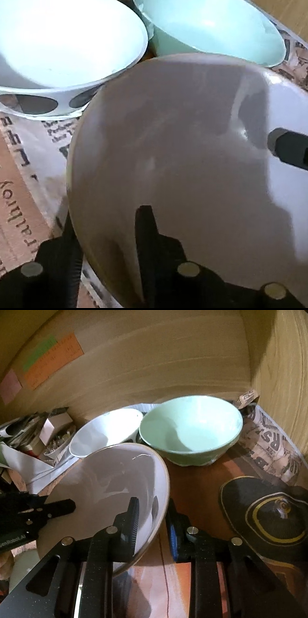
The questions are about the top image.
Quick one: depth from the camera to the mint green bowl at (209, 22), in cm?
27.6 cm
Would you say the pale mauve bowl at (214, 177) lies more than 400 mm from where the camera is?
no
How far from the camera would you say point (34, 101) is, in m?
0.136 m
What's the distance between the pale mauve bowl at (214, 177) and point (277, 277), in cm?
7.4 cm
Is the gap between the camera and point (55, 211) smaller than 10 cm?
no
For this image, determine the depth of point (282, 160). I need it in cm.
16.3 cm
